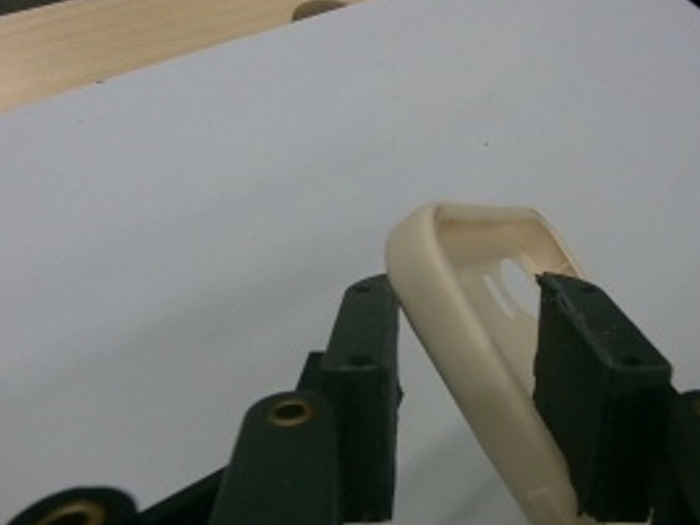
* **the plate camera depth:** Can't see any plate.
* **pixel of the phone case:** 458,322
